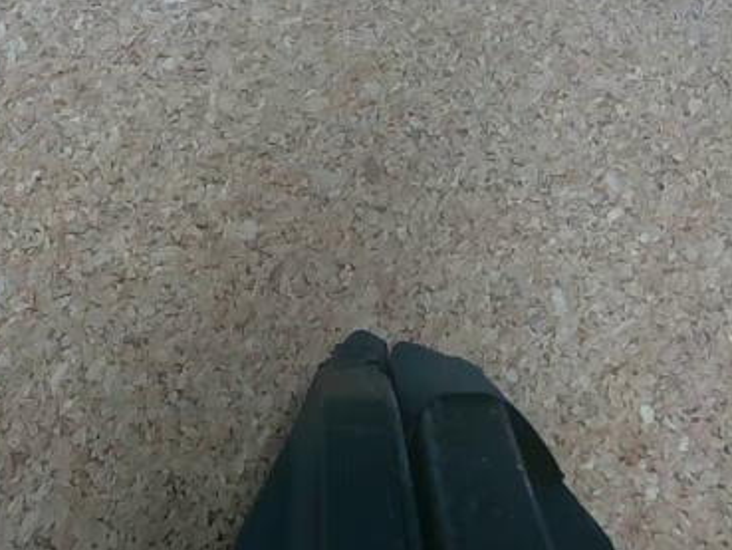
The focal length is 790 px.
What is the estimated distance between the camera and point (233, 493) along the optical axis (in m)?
0.101

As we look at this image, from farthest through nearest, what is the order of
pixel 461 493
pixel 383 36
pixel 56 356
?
pixel 383 36
pixel 56 356
pixel 461 493

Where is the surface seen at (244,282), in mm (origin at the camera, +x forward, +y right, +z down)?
(113, -17, 1)

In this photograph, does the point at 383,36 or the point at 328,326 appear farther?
the point at 383,36

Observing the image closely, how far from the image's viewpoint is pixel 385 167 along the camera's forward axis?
12.4cm

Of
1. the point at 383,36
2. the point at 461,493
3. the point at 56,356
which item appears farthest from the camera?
the point at 383,36

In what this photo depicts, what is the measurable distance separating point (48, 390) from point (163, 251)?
0.083ft

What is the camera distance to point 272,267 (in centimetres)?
11.5

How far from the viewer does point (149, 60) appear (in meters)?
0.127

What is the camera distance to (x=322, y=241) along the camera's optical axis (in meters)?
0.117

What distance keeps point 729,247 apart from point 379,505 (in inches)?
3.36

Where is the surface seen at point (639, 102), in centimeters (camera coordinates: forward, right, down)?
(13.5, 4.6, -2.9)

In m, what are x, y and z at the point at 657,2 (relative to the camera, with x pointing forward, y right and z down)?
(0.145, 0.052, -0.049)

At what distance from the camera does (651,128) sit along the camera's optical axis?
0.133m

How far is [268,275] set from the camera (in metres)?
0.114

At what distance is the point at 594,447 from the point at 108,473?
6.5 centimetres

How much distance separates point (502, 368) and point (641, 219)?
3.4cm

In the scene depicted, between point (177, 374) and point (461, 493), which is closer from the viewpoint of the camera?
point (461, 493)

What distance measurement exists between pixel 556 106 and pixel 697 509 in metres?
0.066

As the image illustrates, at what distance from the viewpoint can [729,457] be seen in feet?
0.362

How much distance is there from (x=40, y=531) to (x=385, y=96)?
0.082m

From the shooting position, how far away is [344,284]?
4.52 inches
